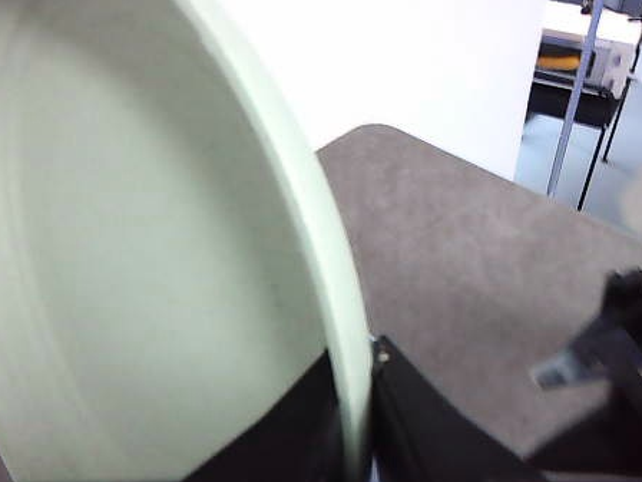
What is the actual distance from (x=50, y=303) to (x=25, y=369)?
0.024 metres

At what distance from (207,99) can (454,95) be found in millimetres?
1260

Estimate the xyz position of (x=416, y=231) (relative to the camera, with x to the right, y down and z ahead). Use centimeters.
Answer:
(13.9, -1.4, 94.3)

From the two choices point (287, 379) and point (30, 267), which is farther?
point (30, 267)

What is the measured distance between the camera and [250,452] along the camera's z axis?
8.8cm

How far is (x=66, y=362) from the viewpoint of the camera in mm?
224

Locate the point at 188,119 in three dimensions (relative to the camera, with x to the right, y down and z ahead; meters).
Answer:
(-0.033, -0.030, 0.163)

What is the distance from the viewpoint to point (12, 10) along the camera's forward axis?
0.591 ft

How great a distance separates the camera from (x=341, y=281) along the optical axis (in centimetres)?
10.6

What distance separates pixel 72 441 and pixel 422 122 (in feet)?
3.812

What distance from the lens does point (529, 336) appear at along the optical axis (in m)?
0.792

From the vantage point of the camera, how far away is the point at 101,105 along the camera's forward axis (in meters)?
0.181

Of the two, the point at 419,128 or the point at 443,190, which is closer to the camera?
the point at 443,190

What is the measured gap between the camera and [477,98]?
142.8 centimetres

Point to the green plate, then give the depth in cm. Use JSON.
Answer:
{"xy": [109, 228], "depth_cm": 19.3}

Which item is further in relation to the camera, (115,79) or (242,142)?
(115,79)

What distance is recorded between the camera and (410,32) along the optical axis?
1141mm

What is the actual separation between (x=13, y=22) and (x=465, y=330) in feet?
2.281
